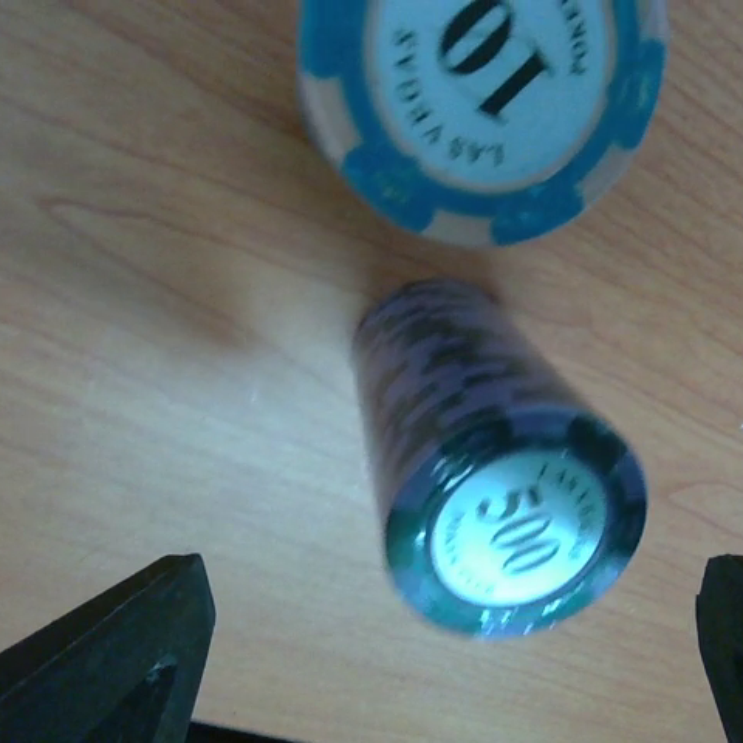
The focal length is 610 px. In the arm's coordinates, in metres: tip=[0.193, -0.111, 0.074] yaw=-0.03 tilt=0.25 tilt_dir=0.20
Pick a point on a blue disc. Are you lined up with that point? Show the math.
Blue disc: at (482, 119)
Where the gripper would land: (455, 592)
Offset right in the picture ≈ 0.001 m
Offset up in the picture ≈ 0.068 m
Picture right, in the arm's axes = (cos(yaw), sin(yaw)) = (cos(-0.03), sin(-0.03)) = (1.000, -0.030)
Picture up, in the arm's axes = (-sin(yaw), cos(yaw)) = (0.030, 1.000)
Move = offset right × picture right + offset up × picture up = 0.001 × (1.000, -0.030) + 0.068 × (0.030, 1.000) = (0.003, 0.068) m
New position = tip + move = (0.193, -0.111) + (0.003, 0.068) = (0.196, -0.043) m
Distance to move = √(0.003² + 0.068²) = 0.068 m
Lined up (within 0.02 m)? 0.068 ≥ 0.02, so no
